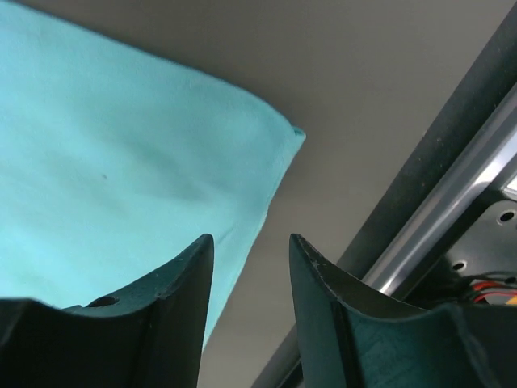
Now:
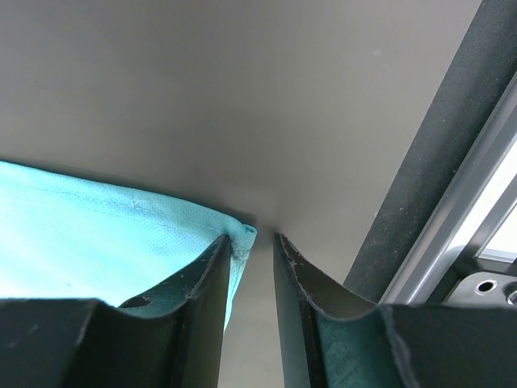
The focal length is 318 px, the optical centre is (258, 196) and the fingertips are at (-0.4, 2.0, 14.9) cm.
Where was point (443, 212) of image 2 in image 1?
[476, 147]
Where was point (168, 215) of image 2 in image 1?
[218, 107]
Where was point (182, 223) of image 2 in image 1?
[231, 118]
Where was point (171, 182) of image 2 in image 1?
[233, 66]
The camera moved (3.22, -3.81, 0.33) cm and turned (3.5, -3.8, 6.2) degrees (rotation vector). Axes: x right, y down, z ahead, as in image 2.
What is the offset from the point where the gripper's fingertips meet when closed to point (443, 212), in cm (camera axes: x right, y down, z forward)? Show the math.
In image 1: (476, 147)
Lens distortion: small
With the camera's turn undone = (476, 147) rotated by (-3.5, 3.8, -6.2) degrees = (500, 140)
Shift in y = 140 - 212 = -72 px
Pixels from centre = 140 - 196 = -56 px
Depth = (focal length × move down - pixels from centre × move ahead) / shift = (318 × (-3.81) - (-56) × 0.33) / (-72) = (-1211.58 - (-18.48)) / (-72) = -1193.1 / (-72) = 16.6 cm
Right of the camera = (x - centre x) × depth / focal length = (443 - 258) × 16.6 / 318 = 9.7 cm
Down from the camera = (y - centre y) × depth / focal length = (212 - 196) × 16.6 / 318 = 0.8 cm
From the fingertips = (right, down, depth) - fingertips = (9.7, 0.8, 16.6) - (-0.4, 2.0, 14.9) = (10.1, -1.2, 1.7) cm
Between the fingers? no
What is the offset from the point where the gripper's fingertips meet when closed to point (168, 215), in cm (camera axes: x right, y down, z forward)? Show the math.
In image 1: (218, 107)
Lens distortion: small
With the camera's turn undone = (218, 107) rotated by (-3.5, 3.8, -6.2) degrees = (232, 132)
Shift in y = 132 - 215 = -83 px
Pixels from centre = 132 - 196 = -64 px
Depth = (focal length × move down - pixels from centre × move ahead) / shift = (318 × (-3.81) - (-64) × 0.33) / (-83) = (-1211.58 - (-21.12)) / (-83) = -1190.46 / (-83) = 14.3 cm
Right of the camera = (x - centre x) × depth / focal length = (168 - 258) × 14.3 / 318 = -4.0 cm
Down from the camera = (y - centre y) × depth / focal length = (215 - 196) × 14.3 / 318 = 0.9 cm
From the fingertips = (right, down, depth) - fingertips = (-4.0, 0.9, 14.3) - (-0.4, 2.0, 14.9) = (-3.6, -1.1, -0.6) cm
Between the fingers? maybe
